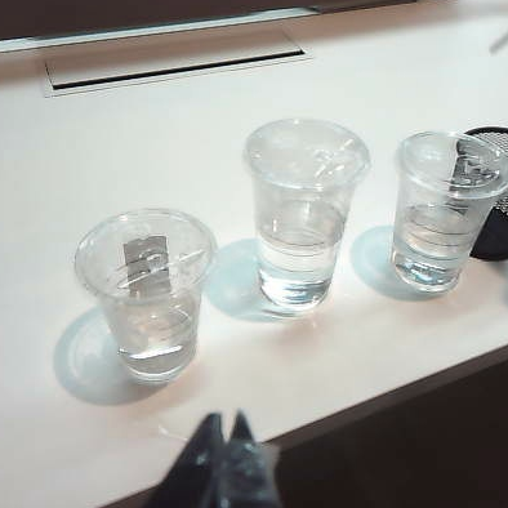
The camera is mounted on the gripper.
Which way, right or left, would I slide the gripper in a photo edit to move it toward the medium coffee cup located at column 448, row 210?
[A] right
[B] left
A
Were this image turned on its side clockwise, would the medium coffee cup located at column 448, row 210 be shown below or above the short squat cup located at column 146, row 294?
[A] above
[B] below
B
Is the short squat cup located at column 146, row 294 most distant from the left or right edge of the photo?
[A] right
[B] left
A
